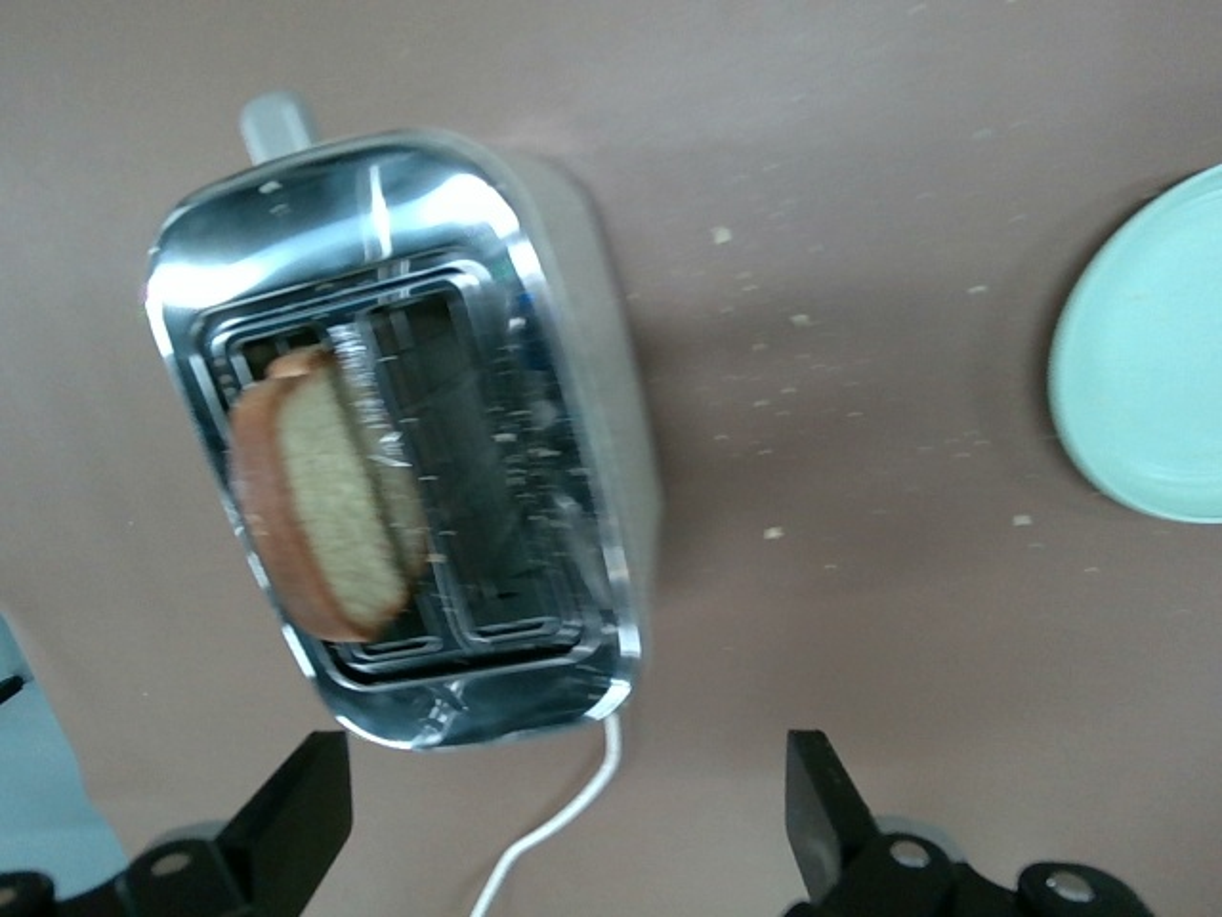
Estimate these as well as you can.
The width across the bread at (333, 516) works out to 2.4 inches.
distance from the blue plate at (1135, 371) to the bread at (333, 516) is roughly 16.6 inches
Lengthwise, the bread at (333, 516) comes in at around 4.0 inches.
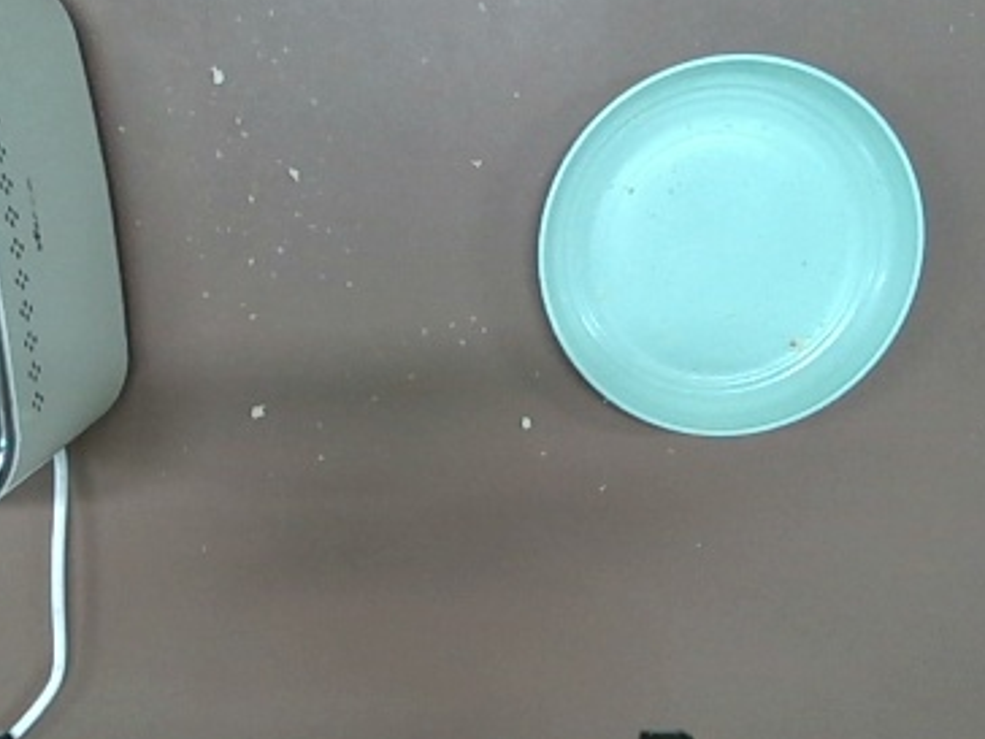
The width across the blue plate at (734, 212) works out to 7.7 inches.
